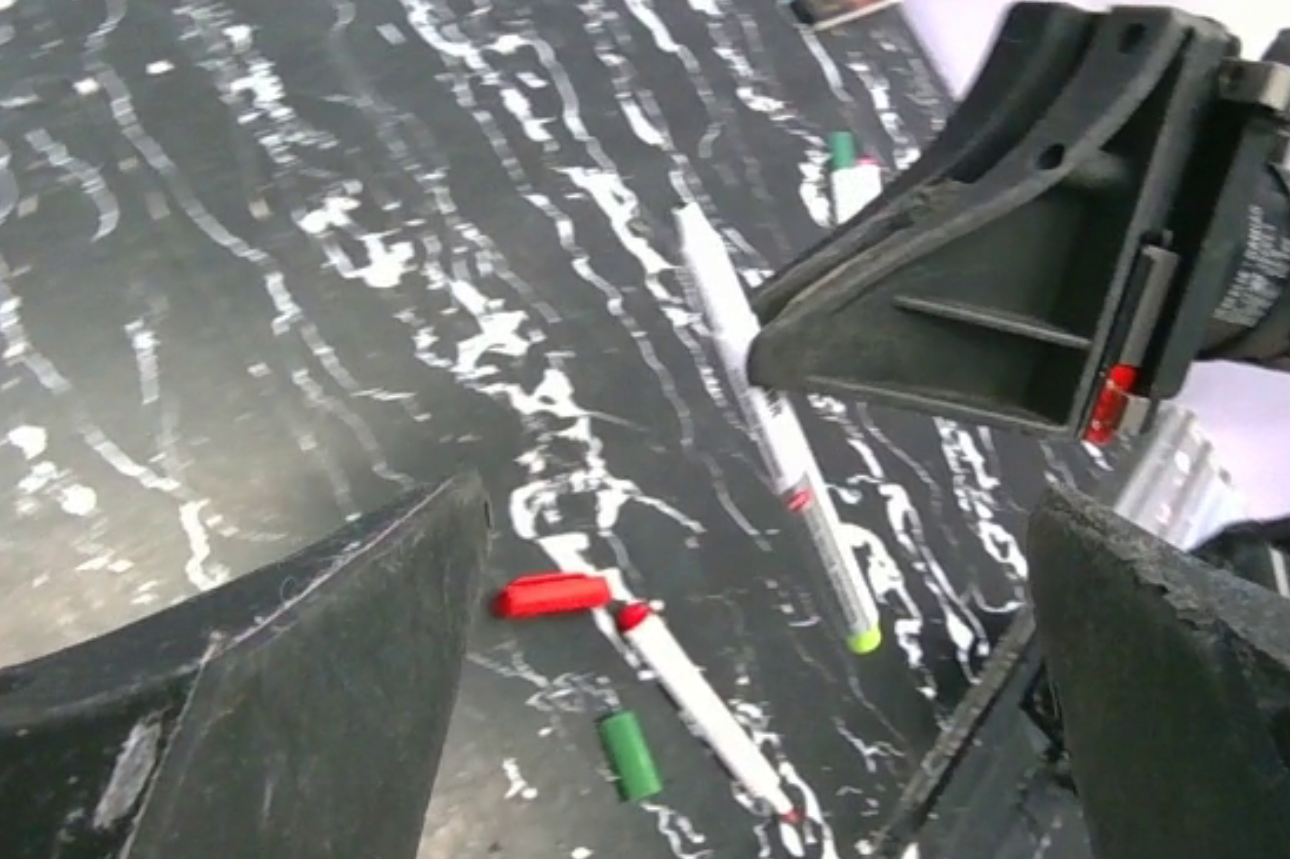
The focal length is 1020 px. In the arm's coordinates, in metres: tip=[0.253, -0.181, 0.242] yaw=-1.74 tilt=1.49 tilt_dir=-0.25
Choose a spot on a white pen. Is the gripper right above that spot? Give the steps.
White pen: pixel (639, 622)
Spot straight below the gripper: (224, 756)
Error right in the image ≈ 0.134 m
Error up in the image ≈ 0.071 m
Image right, in the arm's axes = (cos(yaw), sin(yaw)) = (cos(-1.74), sin(-1.74)) = (-0.168, -0.986)
Image up, in the arm's axes = (-sin(yaw), cos(yaw)) = (0.986, -0.168)
Move = error right × image right + error up × image up = 0.134 × (-0.168, -0.986) + 0.071 × (0.986, -0.168) = (0.047, -0.144) m
New position = tip + move = (0.253, -0.181) + (0.047, -0.144) = (0.300, -0.325) m
Length of the move = √(0.047² + (-0.144)²) = 0.151 m
Lined up (within 0.02 m)? 0.151 ≥ 0.02, so no
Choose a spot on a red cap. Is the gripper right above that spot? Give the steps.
Red cap: pixel (563, 591)
Spot straight below the gripper: (224, 756)
Error right in the image ≈ 0.097 m
Error up in the image ≈ 0.072 m
Image right, in the arm's axes = (cos(yaw), sin(yaw)) = (cos(-1.74), sin(-1.74)) = (-0.168, -0.986)
Image up, in the arm's axes = (-sin(yaw), cos(yaw)) = (0.986, -0.168)
Move = error right × image right + error up × image up = 0.097 × (-0.168, -0.986) + 0.072 × (0.986, -0.168) = (0.055, -0.108) m
New position = tip + move = (0.253, -0.181) + (0.055, -0.108) = (0.308, -0.289) m
Length of the move = √(0.055² + (-0.108)²) = 0.121 m
Lined up (within 0.02 m)? 0.121 ≥ 0.02, so no
